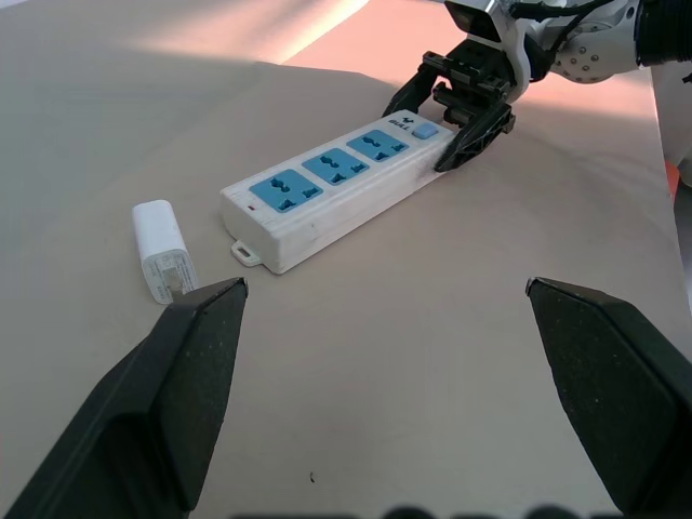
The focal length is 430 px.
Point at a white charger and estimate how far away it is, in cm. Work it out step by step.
Position in the image: (167, 264)
Edge pixels: (141, 258), (184, 243)
Span in the image = √((184 - 141)² + (258 - 243)²) = 46 px
True span ≈ 2.3 cm
Depth = focal length × true span / span in the image = 430 × 2.3 / 46 = 21.5 cm
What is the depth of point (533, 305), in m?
0.10
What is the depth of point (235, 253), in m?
0.26
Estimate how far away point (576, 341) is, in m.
0.08
